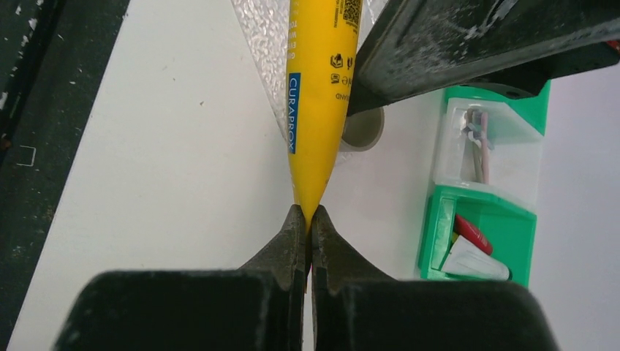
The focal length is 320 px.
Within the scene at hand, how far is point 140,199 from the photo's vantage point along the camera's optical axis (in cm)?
23.1

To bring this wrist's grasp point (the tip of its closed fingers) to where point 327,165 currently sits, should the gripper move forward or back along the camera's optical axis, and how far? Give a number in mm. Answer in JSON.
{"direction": "back", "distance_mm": 26}

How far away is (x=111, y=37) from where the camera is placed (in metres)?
0.224

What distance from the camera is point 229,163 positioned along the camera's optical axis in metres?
0.270

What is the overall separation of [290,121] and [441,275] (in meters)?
0.333

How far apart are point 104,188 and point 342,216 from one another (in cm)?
21.9

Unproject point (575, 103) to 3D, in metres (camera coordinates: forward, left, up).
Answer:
(0.596, -0.503, 0.138)

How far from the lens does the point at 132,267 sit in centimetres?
22.8

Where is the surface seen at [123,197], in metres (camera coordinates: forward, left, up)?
(0.224, 0.136, -0.016)

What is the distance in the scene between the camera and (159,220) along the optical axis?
23.9 cm

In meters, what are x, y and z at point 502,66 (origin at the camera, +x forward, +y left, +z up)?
(0.086, -0.052, 0.030)

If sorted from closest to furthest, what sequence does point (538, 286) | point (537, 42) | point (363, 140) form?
point (537, 42)
point (363, 140)
point (538, 286)

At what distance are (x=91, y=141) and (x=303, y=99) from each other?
6.92 inches

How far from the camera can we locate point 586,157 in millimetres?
561

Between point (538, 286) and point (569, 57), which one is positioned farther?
point (538, 286)

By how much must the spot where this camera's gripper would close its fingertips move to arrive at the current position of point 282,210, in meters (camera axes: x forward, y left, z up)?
(0.150, 0.027, -0.016)

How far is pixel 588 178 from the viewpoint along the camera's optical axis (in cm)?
55.0

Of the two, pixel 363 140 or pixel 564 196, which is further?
pixel 564 196

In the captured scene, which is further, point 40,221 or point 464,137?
point 464,137

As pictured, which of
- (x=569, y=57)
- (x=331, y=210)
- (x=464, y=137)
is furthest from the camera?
(x=464, y=137)

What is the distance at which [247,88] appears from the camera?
0.280 m

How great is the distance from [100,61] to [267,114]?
13.1 centimetres

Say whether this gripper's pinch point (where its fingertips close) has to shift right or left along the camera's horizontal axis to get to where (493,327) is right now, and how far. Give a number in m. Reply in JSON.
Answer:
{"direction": "right", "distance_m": 0.019}

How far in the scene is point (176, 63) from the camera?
0.805 ft

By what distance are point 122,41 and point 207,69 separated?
2.42 inches

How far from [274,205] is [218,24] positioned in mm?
164

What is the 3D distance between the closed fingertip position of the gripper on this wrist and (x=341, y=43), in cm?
7.5
